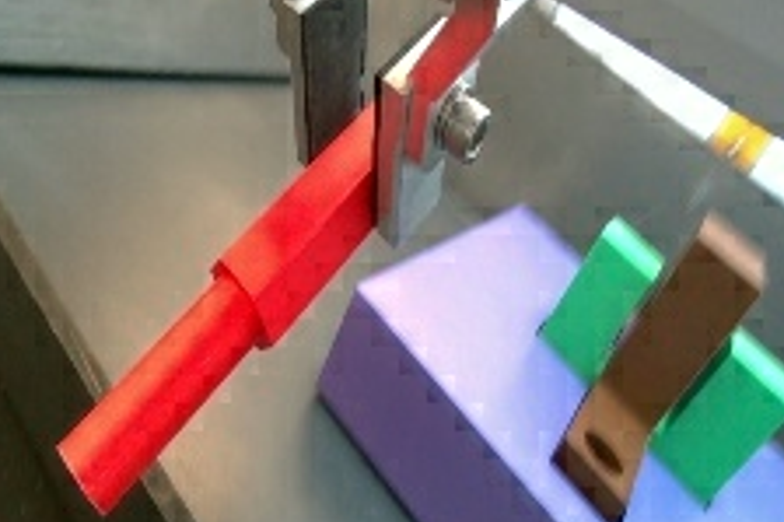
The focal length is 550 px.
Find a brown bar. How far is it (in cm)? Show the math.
Location: (673, 334)
Edge pixels: (584, 492), (737, 237)
Apparent span = sqrt((737 - 584)**2 + (492 - 237)**2) = 297 px
Physical span ~ 12.5 cm
Distance from the camera = focal length * physical span / apparent span = 550 * 12.5 / 297 = 23.1 cm
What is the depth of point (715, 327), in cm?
24.1
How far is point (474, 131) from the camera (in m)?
0.12
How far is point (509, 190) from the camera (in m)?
0.51
